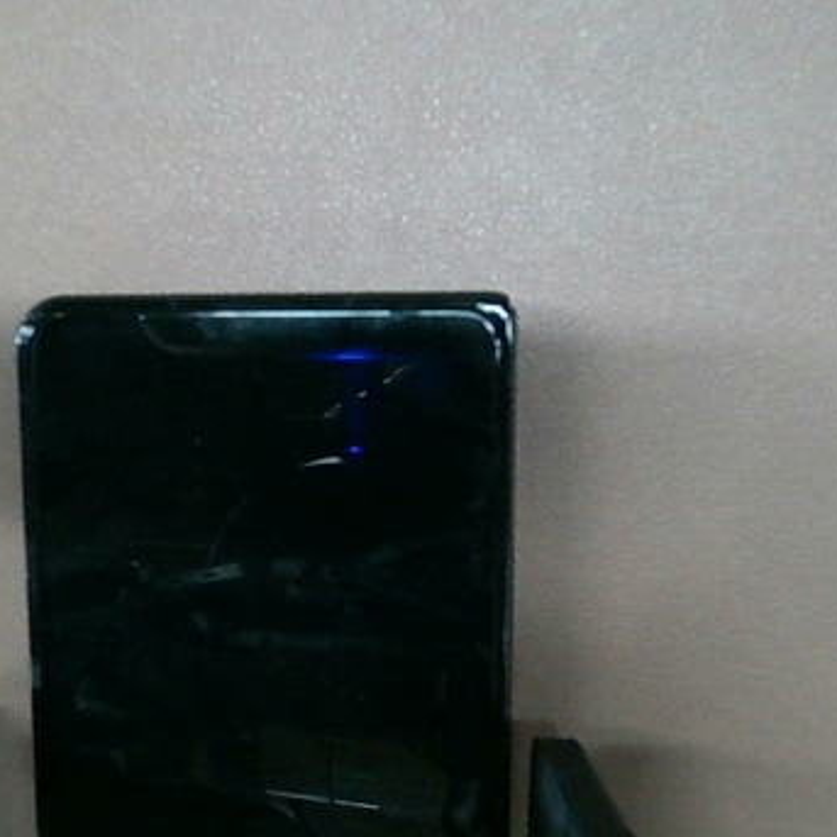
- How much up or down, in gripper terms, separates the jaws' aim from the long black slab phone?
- Up: 3.1 centimeters.
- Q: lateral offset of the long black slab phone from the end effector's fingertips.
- Right: 0.4 centimeters.
